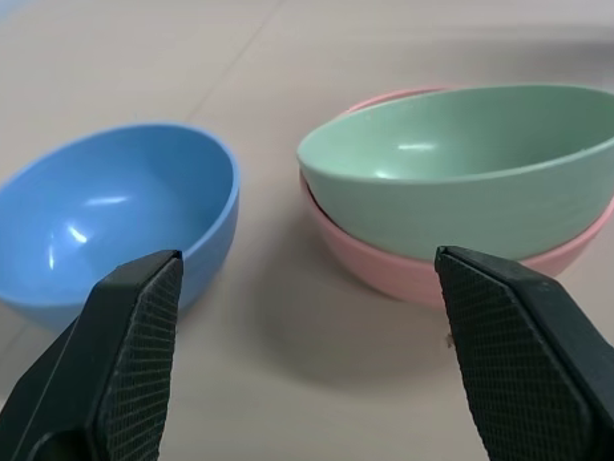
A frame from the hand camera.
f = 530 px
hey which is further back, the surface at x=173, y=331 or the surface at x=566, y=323 surface at x=173, y=331
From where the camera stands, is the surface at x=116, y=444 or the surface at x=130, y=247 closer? surface at x=116, y=444
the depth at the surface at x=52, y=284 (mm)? 270
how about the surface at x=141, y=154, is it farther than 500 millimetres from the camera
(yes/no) no
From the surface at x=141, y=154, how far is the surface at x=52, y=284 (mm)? 92
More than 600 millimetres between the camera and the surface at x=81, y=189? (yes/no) no
